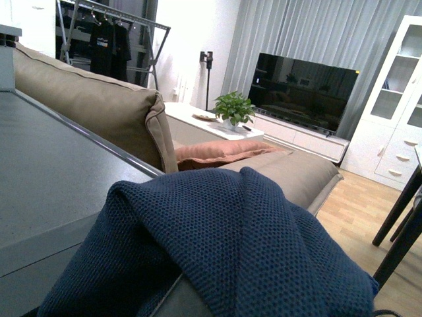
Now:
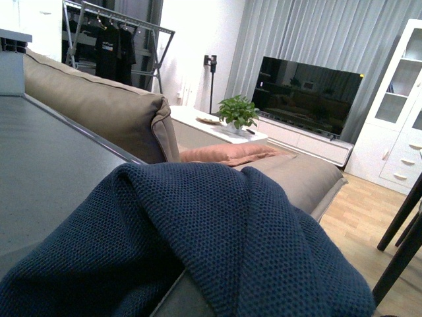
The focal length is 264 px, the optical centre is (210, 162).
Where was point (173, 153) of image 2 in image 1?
[168, 150]
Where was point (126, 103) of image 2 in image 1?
[119, 99]
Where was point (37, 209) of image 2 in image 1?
[24, 206]
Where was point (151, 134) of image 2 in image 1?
[145, 130]
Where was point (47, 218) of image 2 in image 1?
[33, 215]
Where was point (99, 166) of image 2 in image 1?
[90, 162]
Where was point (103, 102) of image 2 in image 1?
[97, 98]
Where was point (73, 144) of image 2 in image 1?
[64, 140]
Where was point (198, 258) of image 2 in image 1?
on the gripper
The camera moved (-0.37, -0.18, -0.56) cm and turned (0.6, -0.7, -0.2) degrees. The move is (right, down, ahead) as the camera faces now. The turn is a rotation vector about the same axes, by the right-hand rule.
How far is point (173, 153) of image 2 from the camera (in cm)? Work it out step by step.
Match in image 1: (168, 150)
Lens distortion: small
Corrected for the turn = (168, 150) rotated by (-0.6, 0.7, 0.2) degrees = (171, 153)
Shift in x = 171 − 173 = -2 px, too small to triangulate
Depth by eye ≈ 70.8 cm
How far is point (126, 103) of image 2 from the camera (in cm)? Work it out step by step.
Match in image 1: (119, 99)
Lens distortion: small
Corrected for the turn = (119, 99) rotated by (-0.6, 0.7, 0.2) degrees = (123, 102)
Shift in x = 123 − 126 = -3 px, too small to triangulate
Depth by eye ≈ 65.3 cm
